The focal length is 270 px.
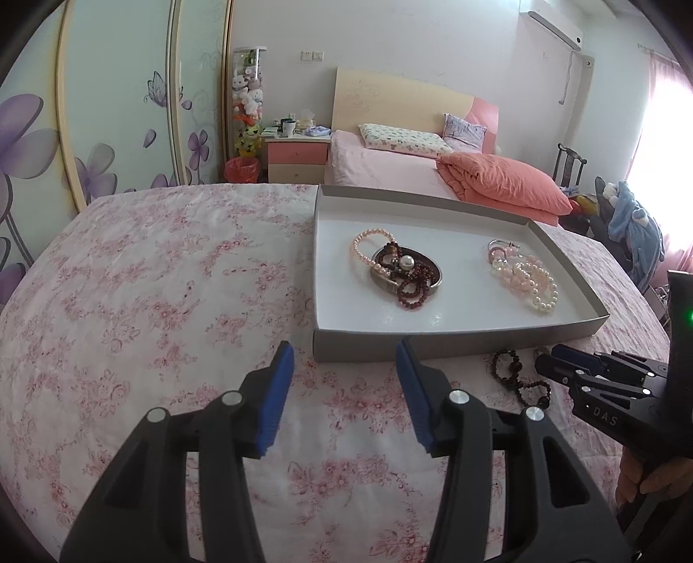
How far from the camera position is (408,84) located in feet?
5.34

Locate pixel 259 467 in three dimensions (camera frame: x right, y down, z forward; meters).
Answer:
(-0.046, 0.099, 0.113)

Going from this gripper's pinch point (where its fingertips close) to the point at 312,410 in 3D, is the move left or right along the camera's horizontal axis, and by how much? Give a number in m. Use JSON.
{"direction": "left", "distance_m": 0.019}

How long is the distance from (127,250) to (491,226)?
468 millimetres

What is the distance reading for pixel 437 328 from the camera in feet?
0.65

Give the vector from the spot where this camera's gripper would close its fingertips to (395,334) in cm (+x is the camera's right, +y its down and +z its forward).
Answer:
(2.9, -0.5, 1.9)

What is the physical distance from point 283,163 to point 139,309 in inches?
71.79

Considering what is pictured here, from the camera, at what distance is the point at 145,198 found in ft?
1.03

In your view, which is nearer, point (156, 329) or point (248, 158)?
point (156, 329)

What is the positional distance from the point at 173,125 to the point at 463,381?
5.180ft

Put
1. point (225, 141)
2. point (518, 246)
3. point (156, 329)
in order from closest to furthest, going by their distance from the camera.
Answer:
point (156, 329)
point (518, 246)
point (225, 141)

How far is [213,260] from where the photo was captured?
0.747 ft

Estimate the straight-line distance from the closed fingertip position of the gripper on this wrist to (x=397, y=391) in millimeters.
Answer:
56

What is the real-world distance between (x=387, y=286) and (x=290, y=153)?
1793mm

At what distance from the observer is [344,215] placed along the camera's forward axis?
0.30 metres

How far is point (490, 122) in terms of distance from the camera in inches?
71.09

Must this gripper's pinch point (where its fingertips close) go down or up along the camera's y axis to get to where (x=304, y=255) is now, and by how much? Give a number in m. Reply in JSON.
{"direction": "up", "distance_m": 0.060}

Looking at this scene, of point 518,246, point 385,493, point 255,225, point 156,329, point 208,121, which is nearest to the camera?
point 385,493

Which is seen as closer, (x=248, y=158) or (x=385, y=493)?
(x=385, y=493)

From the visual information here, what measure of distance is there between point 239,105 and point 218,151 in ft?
1.31

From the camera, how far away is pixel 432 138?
68.81 inches

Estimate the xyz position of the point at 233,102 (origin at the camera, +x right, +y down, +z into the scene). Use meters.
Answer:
(-0.830, -1.327, 1.507)

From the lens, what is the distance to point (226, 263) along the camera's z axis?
8.95 inches

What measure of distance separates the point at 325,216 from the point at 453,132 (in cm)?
208.6

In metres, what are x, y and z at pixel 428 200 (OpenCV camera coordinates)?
(0.104, -0.103, 0.313)

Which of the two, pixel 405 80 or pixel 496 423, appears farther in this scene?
pixel 405 80

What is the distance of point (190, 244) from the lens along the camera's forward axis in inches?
9.57
